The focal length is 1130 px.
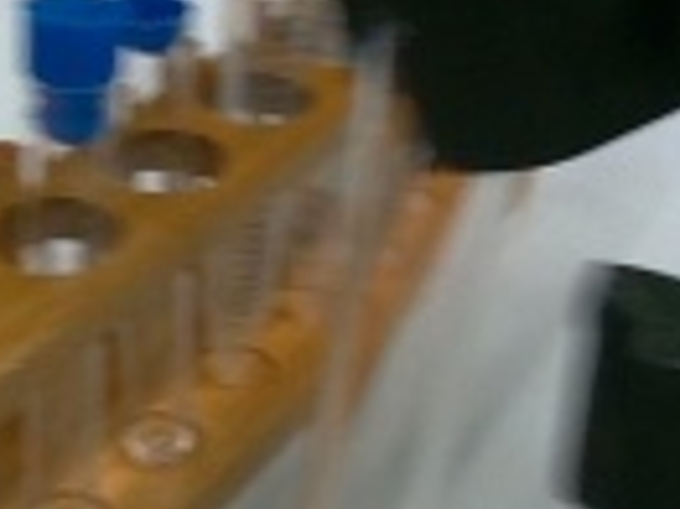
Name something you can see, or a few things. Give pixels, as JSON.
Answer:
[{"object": "tube", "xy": [365, 438]}]

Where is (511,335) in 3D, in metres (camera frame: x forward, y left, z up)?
(0.311, -0.044, -0.022)

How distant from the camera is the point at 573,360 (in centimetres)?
30.6

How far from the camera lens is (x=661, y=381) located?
3.31 inches

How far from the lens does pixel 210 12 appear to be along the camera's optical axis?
17.78 inches

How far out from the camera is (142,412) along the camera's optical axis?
238mm

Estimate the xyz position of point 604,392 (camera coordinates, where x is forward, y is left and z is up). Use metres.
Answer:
(0.092, -0.020, -0.011)

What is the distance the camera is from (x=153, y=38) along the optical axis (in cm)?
18.6

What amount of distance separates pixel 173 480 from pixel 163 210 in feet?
0.23

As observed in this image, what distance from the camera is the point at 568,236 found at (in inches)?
13.89

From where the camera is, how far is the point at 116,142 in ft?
0.67

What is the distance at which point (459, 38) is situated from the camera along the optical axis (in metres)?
0.09
